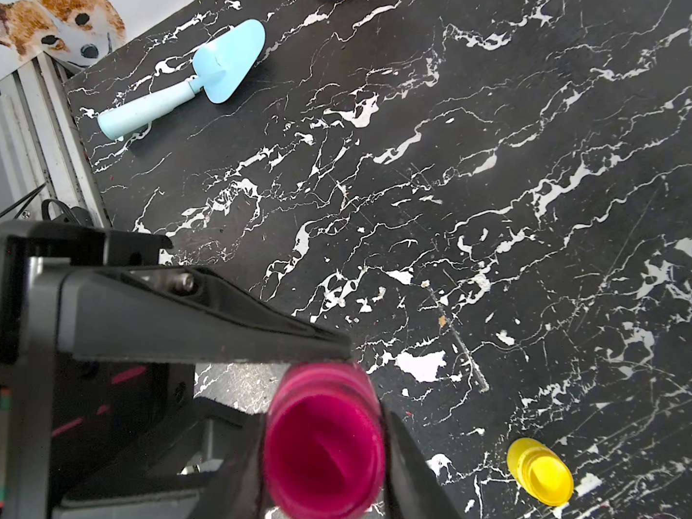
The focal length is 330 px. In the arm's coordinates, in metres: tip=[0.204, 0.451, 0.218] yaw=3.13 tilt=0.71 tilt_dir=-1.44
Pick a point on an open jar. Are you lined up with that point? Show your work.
Open jar: at (321, 453)
Spot straight below the gripper: (327, 430)
Error right in the image ≈ 0.000 m
Error up in the image ≈ -0.003 m
Image right, in the arm's axes = (cos(yaw), sin(yaw)) = (cos(3.13), sin(3.13)) = (-1.000, 0.012)
Image up, in the arm's axes = (-sin(yaw), cos(yaw)) = (-0.012, -1.000)
Move = error right × image right + error up × image up = 0.000 × (-1.000, 0.012) + (-0.003) × (-0.012, -1.000) = (0.000, 0.003) m
New position = tip + move = (0.204, 0.451) + (0.000, 0.003) = (0.204, 0.454) m
Distance to move = √(0.000² + 0.003²) = 0.003 m
Lined up (within 0.02 m)? 0.003 < 0.02, so yes
